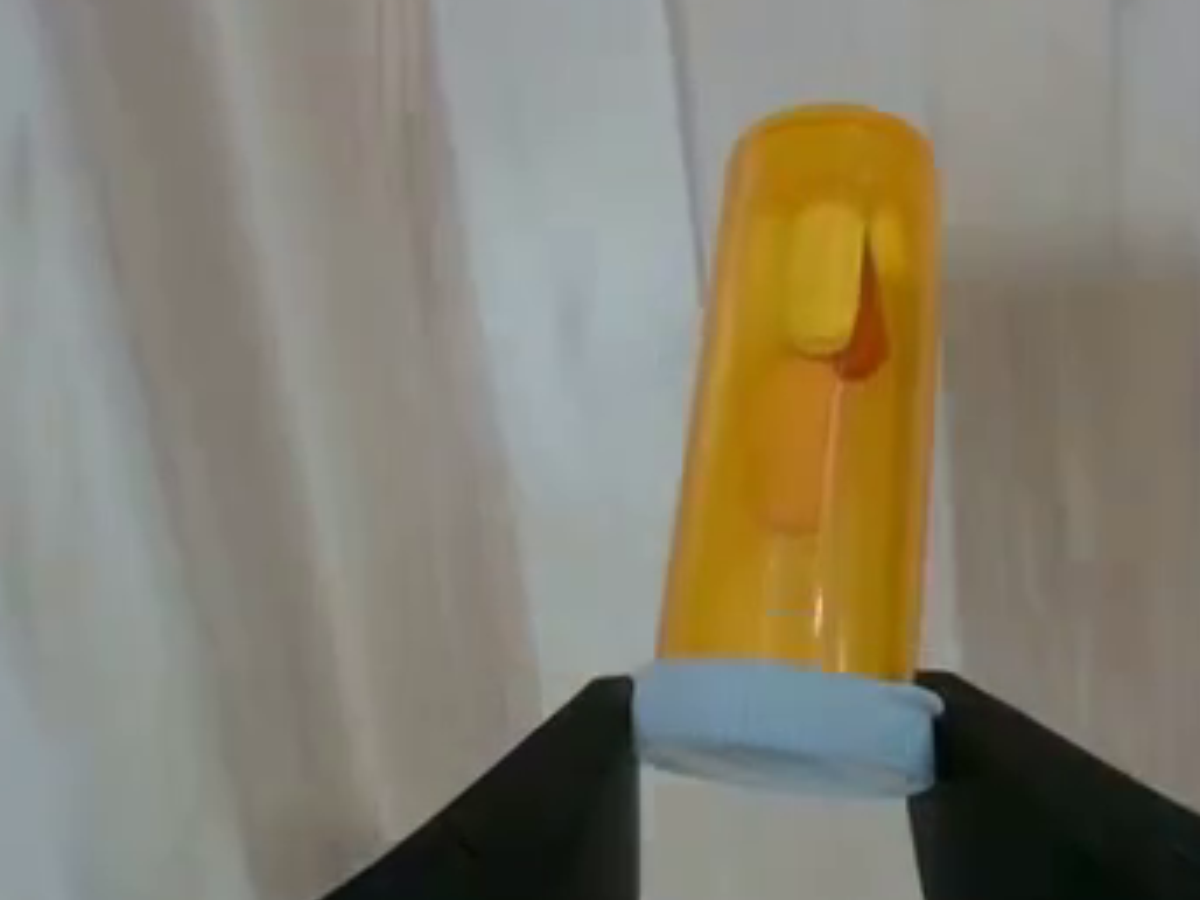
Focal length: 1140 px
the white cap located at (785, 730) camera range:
0.09 m.
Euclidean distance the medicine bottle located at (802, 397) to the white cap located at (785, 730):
0.03 m.
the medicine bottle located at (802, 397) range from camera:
0.10 m.
